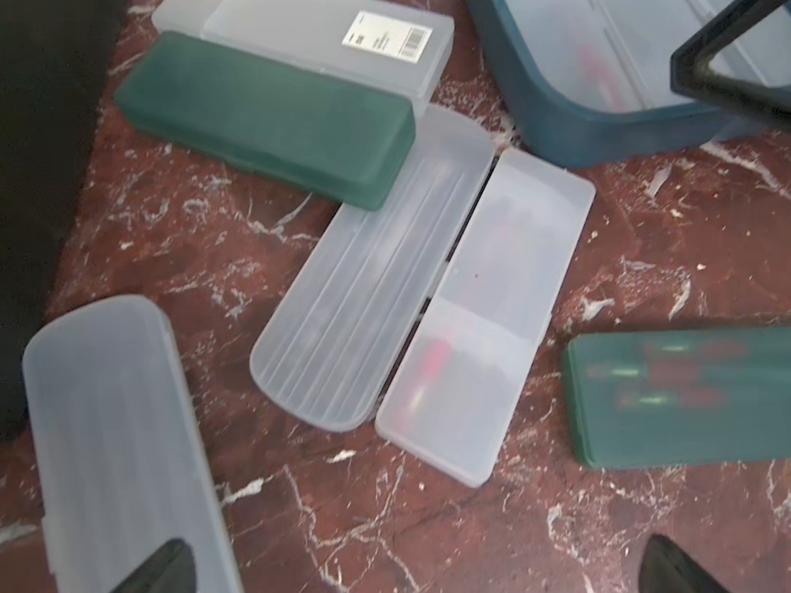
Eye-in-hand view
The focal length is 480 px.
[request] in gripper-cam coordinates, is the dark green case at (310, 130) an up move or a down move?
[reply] up
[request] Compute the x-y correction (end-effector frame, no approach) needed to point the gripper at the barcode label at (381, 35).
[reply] left 24 millimetres, up 83 millimetres
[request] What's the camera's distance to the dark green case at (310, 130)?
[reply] approximately 302 millimetres
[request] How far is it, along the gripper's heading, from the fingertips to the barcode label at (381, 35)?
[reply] approximately 309 millimetres
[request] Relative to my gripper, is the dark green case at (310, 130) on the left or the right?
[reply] left
